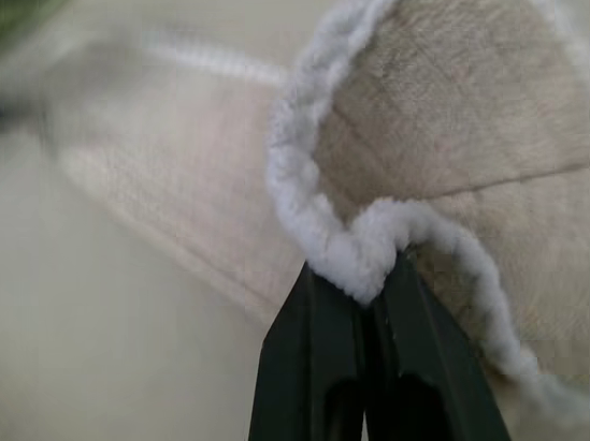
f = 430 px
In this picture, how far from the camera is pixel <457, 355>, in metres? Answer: Approximately 0.061 meters.
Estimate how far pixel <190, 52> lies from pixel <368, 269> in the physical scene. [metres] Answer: I get 0.264 meters.
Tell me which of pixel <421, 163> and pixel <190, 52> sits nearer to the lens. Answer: Pixel <421, 163>, by the look of it.
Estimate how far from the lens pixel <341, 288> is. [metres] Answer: That's 0.068 meters.
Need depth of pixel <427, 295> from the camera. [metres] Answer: The camera is 0.066 meters from pixel <427, 295>.
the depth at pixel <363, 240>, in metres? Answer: Looks like 0.071 meters.
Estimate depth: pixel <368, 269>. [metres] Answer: Close to 0.068 meters.
